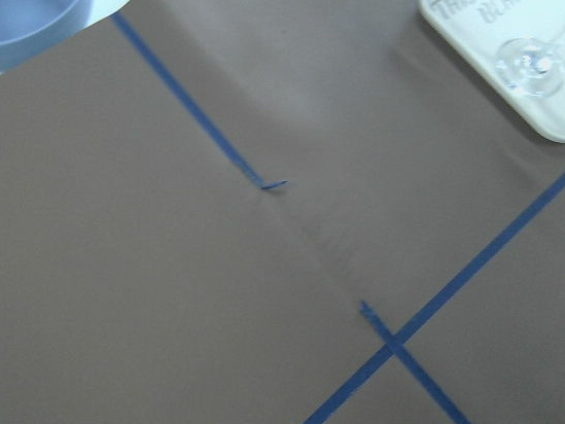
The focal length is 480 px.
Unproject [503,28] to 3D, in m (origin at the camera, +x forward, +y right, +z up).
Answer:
(0.478, 0.219, 0.182)

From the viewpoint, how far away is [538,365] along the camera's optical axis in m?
0.38

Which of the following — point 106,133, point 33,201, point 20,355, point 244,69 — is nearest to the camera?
point 20,355

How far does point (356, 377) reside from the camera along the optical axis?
14.36 inches

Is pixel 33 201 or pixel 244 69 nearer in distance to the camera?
pixel 33 201

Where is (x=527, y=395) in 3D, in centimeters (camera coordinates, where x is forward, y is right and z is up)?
(37.4, 19.0, -14.3)

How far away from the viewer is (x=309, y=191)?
40.7cm

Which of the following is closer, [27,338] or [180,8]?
[27,338]

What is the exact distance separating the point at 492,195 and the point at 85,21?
40.7 cm

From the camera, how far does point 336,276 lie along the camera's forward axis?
0.39m

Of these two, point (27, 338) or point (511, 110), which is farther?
point (511, 110)

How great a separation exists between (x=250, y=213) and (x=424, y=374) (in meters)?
0.19

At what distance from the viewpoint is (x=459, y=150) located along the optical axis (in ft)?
1.43

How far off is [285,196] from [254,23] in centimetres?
17.6

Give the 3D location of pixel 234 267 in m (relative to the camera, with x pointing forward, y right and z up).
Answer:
(0.380, -0.039, -0.044)

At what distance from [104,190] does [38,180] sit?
5.4 cm

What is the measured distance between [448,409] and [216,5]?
0.41 m

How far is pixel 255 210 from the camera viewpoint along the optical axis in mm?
397

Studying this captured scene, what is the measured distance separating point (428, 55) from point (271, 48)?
0.15 meters

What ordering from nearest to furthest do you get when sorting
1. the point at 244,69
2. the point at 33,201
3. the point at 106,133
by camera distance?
the point at 33,201 < the point at 106,133 < the point at 244,69

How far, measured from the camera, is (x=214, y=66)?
436mm

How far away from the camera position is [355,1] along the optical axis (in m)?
0.47

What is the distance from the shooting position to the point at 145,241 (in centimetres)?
38.0
